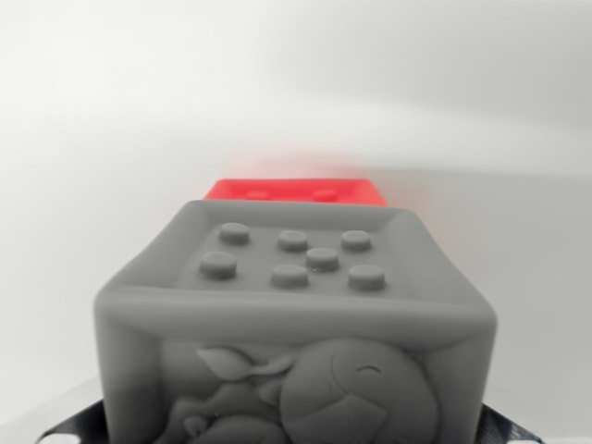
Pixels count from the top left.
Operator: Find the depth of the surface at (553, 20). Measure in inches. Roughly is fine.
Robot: 6 inches
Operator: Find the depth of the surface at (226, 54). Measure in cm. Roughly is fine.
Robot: 15 centimeters
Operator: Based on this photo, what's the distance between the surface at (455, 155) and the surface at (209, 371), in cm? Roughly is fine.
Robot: 12 centimeters
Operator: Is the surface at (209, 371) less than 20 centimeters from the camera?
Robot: Yep
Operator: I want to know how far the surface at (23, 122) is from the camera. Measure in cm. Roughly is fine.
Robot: 16 centimeters
